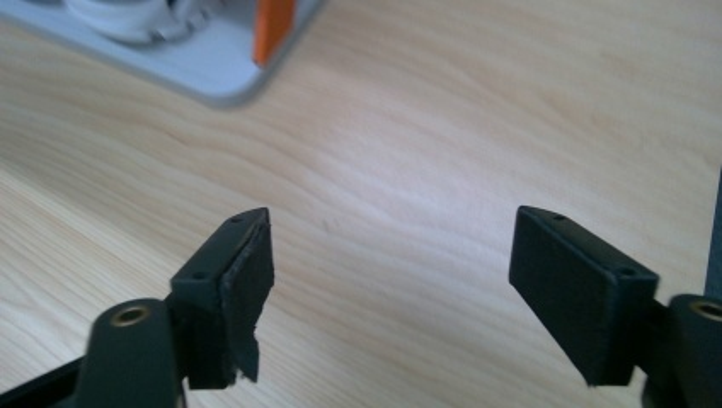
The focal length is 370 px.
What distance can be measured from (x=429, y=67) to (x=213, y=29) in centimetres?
14.1

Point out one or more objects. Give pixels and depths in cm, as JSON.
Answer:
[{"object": "sneaker", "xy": [128, 17], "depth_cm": 22.5}, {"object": "orange post", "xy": [275, 29], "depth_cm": 21.4}]

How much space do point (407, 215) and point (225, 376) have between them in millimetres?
139

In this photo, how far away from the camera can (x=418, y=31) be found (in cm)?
24.9

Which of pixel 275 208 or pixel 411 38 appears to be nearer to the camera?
pixel 275 208

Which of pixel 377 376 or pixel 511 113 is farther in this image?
pixel 511 113

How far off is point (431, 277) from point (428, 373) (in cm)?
4.3

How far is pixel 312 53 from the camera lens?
241 millimetres

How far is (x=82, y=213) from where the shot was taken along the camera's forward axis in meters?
0.20

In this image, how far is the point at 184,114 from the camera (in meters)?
0.22

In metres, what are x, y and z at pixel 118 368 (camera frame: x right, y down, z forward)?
(-0.035, 0.024, 0.053)

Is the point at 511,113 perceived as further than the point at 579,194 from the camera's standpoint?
Yes

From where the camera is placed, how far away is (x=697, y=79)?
23.3cm

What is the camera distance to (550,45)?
0.24 m

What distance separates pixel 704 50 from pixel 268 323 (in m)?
0.32

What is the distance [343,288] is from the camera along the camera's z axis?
0.593 feet

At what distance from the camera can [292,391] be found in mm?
162

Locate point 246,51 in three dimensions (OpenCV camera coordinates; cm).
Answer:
(-7.1, -9.4, 22.8)
